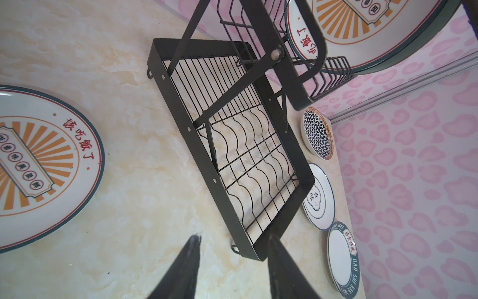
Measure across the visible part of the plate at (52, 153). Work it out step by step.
Actual size ~ 16.4 cm
Edge pixels: (52, 96), (52, 231)
Size in the image = 231 - 96 = 135 px
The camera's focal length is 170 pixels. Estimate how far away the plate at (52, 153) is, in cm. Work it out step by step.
Distance from the camera = focal length * actual size / size in the image = 170 * 16.4 / 135 = 20.7 cm
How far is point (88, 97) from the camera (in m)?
0.265
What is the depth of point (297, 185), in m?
0.509
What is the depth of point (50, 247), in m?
0.199
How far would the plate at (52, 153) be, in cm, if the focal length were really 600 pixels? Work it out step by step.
Distance from the camera = focal length * actual size / size in the image = 600 * 16.4 / 135 = 72.9 cm
